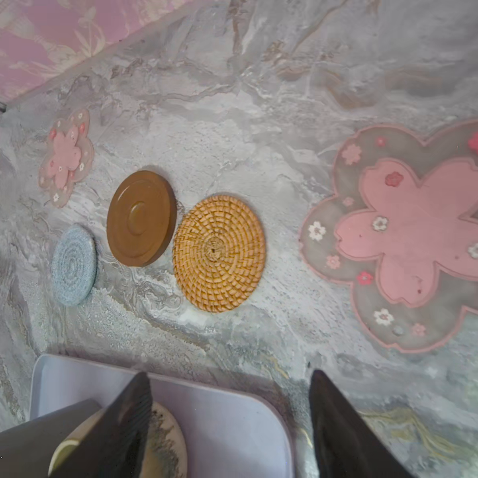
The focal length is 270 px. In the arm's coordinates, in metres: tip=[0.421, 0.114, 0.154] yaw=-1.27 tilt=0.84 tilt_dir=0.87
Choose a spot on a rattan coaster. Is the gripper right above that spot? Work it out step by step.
Rattan coaster: at (218, 249)
Going straight down, the gripper lands at: (315, 334)
Offset right in the picture ≈ -0.087 m
Offset up in the picture ≈ 0.069 m
Picture right, in the arm's axes = (cos(yaw), sin(yaw)) = (cos(-1.27), sin(-1.27)) = (0.296, -0.955)
Picture up, in the arm's axes = (-sin(yaw), cos(yaw)) = (0.955, 0.296)
Move = offset right · picture right + offset up · picture up = -0.087 · (0.296, -0.955) + 0.069 · (0.955, 0.296) = (0.040, 0.104) m
Goal = tip + move = (0.421, 0.114) + (0.040, 0.104) = (0.461, 0.218) m
Distance to move = √(0.040² + 0.104²) = 0.111 m
Lined up (within 0.02 m)? 0.111 ≥ 0.02, so no
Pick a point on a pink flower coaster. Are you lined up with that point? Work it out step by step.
Pink flower coaster: at (426, 231)
Going straight down, the gripper lands at: (315, 334)
Offset right in the picture ≈ 0.080 m
Offset up in the picture ≈ 0.068 m
Picture right, in the arm's axes = (cos(yaw), sin(yaw)) = (cos(-1.27), sin(-1.27)) = (0.296, -0.955)
Picture up, in the arm's axes = (-sin(yaw), cos(yaw)) = (0.955, 0.296)
Move = offset right · picture right + offset up · picture up = 0.080 · (0.296, -0.955) + 0.068 · (0.955, 0.296) = (0.089, -0.056) m
Goal = tip + move = (0.421, 0.114) + (0.089, -0.056) = (0.510, 0.058) m
Distance to move = √(0.089² + (-0.056)²) = 0.105 m
Lined up (within 0.02 m)? 0.105 ≥ 0.02, so no
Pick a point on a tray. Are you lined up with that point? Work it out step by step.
Tray: at (234, 429)
Going straight down, the gripper lands at: (315, 334)
Offset right in the picture ≈ -0.074 m
Offset up in the picture ≈ -0.079 m
Picture right, in the arm's axes = (cos(yaw), sin(yaw)) = (cos(-1.27), sin(-1.27)) = (0.296, -0.955)
Picture up, in the arm's axes = (-sin(yaw), cos(yaw)) = (0.955, 0.296)
Move = offset right · picture right + offset up · picture up = -0.074 · (0.296, -0.955) + (-0.079) · (0.955, 0.296) = (-0.097, 0.047) m
Goal = tip + move = (0.421, 0.114) + (-0.097, 0.047) = (0.324, 0.161) m
Distance to move = √((-0.097)² + 0.047²) = 0.108 m
Lined up (within 0.02 m)? 0.108 ≥ 0.02, so no
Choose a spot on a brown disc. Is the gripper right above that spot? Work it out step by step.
Brown disc: at (142, 218)
Going straight down, the gripper lands at: (315, 334)
Offset right in the picture ≈ -0.195 m
Offset up in the picture ≈ 0.114 m
Picture right, in the arm's axes = (cos(yaw), sin(yaw)) = (cos(-1.27), sin(-1.27)) = (0.296, -0.955)
Picture up, in the arm's axes = (-sin(yaw), cos(yaw)) = (0.955, 0.296)
Move = offset right · picture right + offset up · picture up = -0.195 · (0.296, -0.955) + 0.114 · (0.955, 0.296) = (0.051, 0.220) m
Goal = tip + move = (0.421, 0.114) + (0.051, 0.220) = (0.472, 0.334) m
Distance to move = √(0.051² + 0.220²) = 0.226 m
Lined up (within 0.02 m)? 0.226 ≥ 0.02, so no
